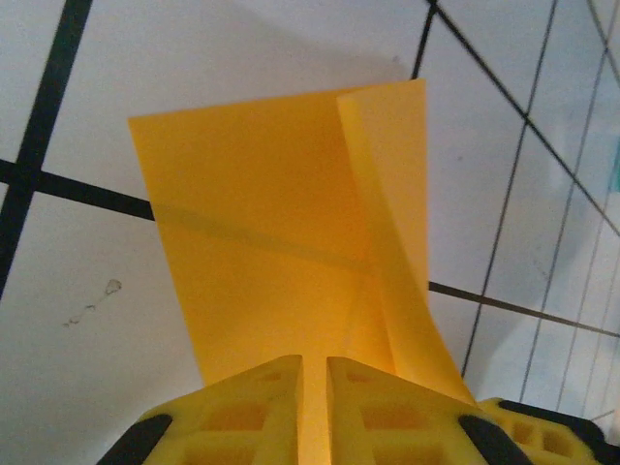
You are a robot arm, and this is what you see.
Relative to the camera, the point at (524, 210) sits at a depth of 220mm.
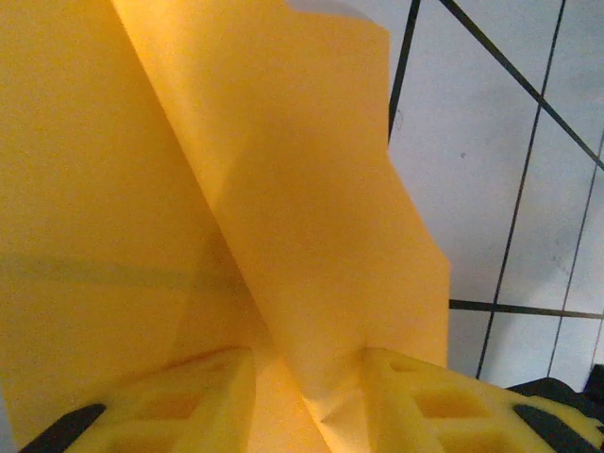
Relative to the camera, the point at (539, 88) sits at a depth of 171mm.
